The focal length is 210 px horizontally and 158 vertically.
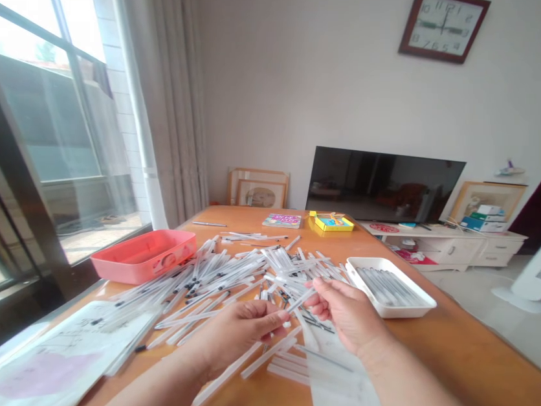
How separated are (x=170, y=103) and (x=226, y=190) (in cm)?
96.5

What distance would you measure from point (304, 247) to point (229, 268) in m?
0.284

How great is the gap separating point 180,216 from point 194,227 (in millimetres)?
445

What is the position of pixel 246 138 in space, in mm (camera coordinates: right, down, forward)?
(-175, -684, 1786)

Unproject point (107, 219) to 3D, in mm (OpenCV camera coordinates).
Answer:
(-2170, 320, 3119)

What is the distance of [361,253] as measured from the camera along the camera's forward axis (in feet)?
2.090

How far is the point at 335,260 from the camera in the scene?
58.2 cm

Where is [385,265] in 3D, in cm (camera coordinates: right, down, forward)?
(30.8, 22.0, 49.8)

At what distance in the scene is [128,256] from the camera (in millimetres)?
584

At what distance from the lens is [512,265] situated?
188.1cm

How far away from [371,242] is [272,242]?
396mm

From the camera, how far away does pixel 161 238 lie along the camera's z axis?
0.670m

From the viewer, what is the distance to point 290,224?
3.021 feet

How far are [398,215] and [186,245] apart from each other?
4.950m

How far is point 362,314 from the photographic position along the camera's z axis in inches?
9.01

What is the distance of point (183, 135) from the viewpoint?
116.4cm

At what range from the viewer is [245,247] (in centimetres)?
69.3
